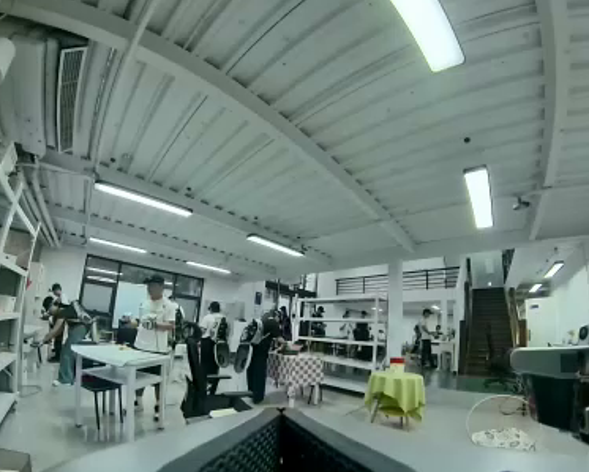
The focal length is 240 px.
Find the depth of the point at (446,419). Estimated at 228.7 centimetres.
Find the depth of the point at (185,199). Estimated at 320.2 centimetres.
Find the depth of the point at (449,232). Estimated at 366.4 centimetres.
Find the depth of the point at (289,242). Estimated at 459.4 centimetres.
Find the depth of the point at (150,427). Estimated at 164.2 centimetres.
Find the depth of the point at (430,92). Estimated at 160.4 centimetres.
